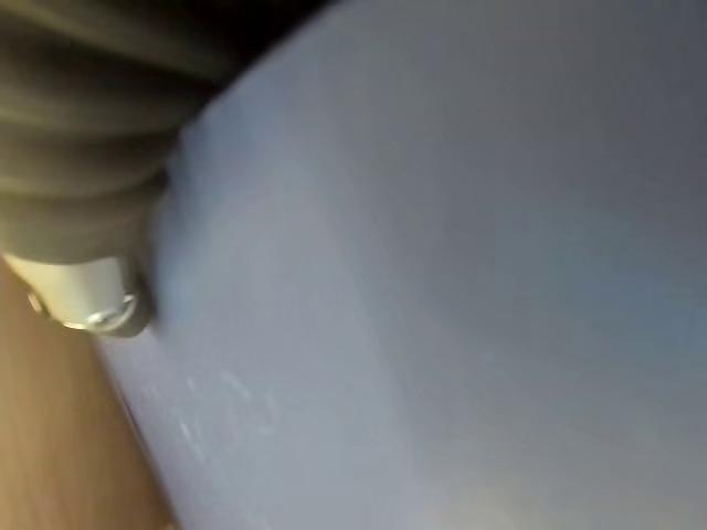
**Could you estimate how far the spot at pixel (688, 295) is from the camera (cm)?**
Along the camera's viewing axis, the spot at pixel (688, 295) is 10.2 centimetres out.

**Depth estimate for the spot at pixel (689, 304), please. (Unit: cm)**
From the viewpoint of this photo, the spot at pixel (689, 304) is 10.2 centimetres away.

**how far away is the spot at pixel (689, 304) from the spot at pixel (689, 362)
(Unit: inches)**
distance from the spot at pixel (689, 362) to the spot at pixel (689, 304) is roughly 0.8 inches

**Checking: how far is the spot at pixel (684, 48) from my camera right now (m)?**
From the lens, the spot at pixel (684, 48) is about 0.086 metres away.

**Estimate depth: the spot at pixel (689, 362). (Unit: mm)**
The distance from the camera to the spot at pixel (689, 362) is 106 millimetres.

